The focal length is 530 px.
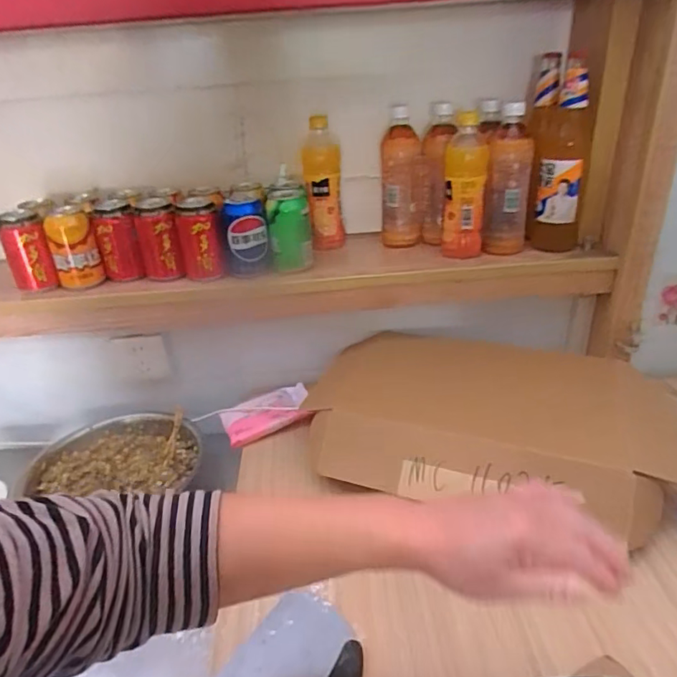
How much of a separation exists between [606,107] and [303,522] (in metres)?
0.704

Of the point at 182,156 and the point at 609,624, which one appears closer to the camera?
the point at 609,624

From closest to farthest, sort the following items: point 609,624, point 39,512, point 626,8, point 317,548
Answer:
point 39,512
point 317,548
point 609,624
point 626,8

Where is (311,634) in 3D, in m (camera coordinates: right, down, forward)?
(-0.026, 0.291, 0.517)

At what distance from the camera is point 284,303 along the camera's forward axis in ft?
2.607

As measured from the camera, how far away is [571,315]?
862mm

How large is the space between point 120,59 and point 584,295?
814 millimetres

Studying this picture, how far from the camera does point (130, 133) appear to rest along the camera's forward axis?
91.0cm

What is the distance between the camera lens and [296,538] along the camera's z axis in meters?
0.359

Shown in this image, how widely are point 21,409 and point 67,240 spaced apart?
0.364 meters

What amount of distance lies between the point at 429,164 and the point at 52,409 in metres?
0.774

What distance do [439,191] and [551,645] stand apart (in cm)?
63.1

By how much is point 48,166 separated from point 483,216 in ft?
2.565

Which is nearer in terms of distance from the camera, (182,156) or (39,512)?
(39,512)

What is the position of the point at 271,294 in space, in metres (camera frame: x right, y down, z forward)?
(-0.100, -0.066, 0.786)

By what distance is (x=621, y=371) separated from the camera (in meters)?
0.771

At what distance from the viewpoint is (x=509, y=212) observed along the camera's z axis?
804mm

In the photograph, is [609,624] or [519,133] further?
[519,133]

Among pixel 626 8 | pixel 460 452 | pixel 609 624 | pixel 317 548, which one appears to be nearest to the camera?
pixel 317 548

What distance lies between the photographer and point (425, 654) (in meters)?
0.496

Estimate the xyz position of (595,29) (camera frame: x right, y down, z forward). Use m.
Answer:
(0.352, -0.423, 0.719)

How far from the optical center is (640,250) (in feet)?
2.586

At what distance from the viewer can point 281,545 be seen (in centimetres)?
36.1
